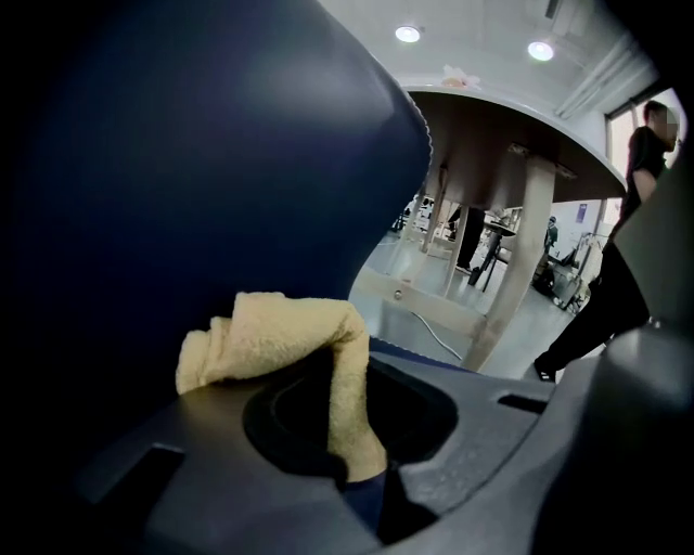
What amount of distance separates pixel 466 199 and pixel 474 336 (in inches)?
30.83

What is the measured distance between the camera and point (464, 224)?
100.0cm

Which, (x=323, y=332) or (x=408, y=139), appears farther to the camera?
(x=408, y=139)

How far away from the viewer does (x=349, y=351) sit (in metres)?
0.095

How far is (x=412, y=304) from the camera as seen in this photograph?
30.3 cm

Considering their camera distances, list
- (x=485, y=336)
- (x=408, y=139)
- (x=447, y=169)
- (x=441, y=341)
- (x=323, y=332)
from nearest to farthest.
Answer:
(x=323, y=332)
(x=408, y=139)
(x=485, y=336)
(x=447, y=169)
(x=441, y=341)

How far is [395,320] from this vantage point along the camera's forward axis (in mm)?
965

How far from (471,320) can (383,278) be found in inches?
7.31

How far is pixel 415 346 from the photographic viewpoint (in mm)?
782

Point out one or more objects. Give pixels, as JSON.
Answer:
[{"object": "folded yellow cloth", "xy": [271, 340]}]

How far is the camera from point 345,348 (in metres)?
0.095

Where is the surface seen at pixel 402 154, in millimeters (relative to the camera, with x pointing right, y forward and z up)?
(51, 124, 109)

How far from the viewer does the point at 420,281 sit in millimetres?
1631

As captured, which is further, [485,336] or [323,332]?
[485,336]

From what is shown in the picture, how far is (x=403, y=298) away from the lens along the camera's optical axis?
12.15 inches

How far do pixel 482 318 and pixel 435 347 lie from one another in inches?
26.34

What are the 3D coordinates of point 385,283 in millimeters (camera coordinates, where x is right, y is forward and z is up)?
(78, 322, -17)

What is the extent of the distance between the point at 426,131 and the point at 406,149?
0.043 m
